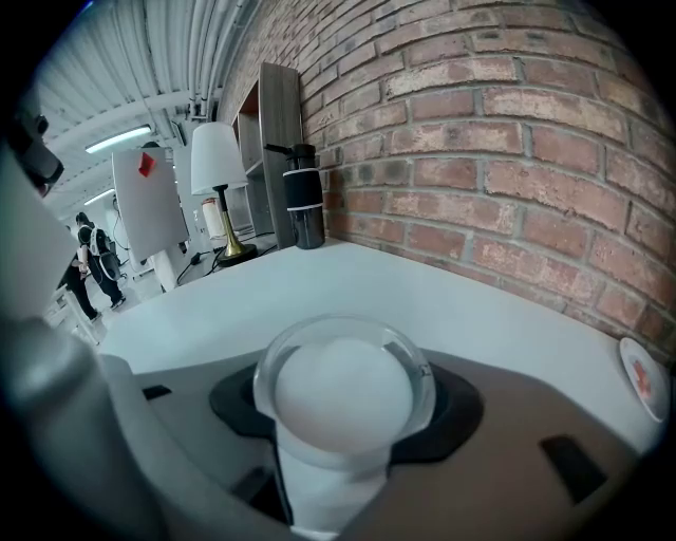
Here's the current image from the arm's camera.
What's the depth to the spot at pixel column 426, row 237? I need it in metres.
0.276 metres
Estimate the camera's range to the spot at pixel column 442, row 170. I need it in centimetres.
21.2 centimetres
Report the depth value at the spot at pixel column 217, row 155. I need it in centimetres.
27.6 centimetres
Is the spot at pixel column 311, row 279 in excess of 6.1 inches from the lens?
Yes
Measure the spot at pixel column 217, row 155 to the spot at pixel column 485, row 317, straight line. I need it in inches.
23.5 inches
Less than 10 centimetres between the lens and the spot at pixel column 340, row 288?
No
